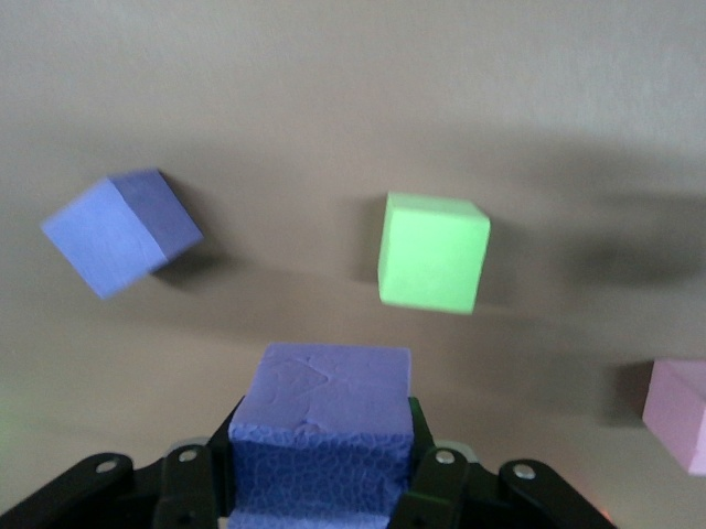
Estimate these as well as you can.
Seen from the camera, pixel (35, 343) lies at a depth of fourteen inches.
Comparing pixel (118, 222) with pixel (404, 331), the nearer to the camera is pixel (118, 222).
The range from the camera to pixel (644, 310) is thirteen inches.
